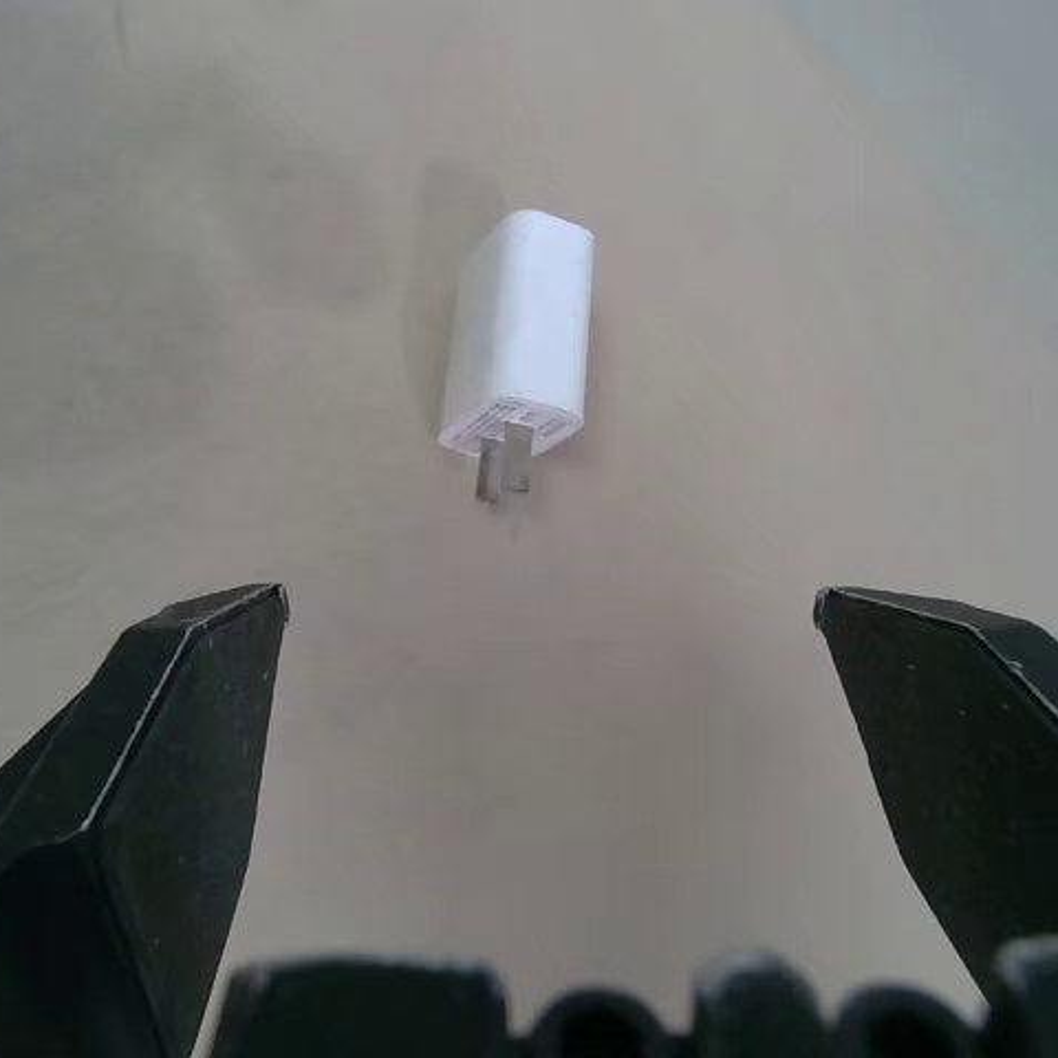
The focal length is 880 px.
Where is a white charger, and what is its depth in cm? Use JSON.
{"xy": [519, 364], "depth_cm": 18.7}
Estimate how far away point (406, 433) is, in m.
0.21
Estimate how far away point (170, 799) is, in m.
0.07
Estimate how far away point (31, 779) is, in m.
0.06
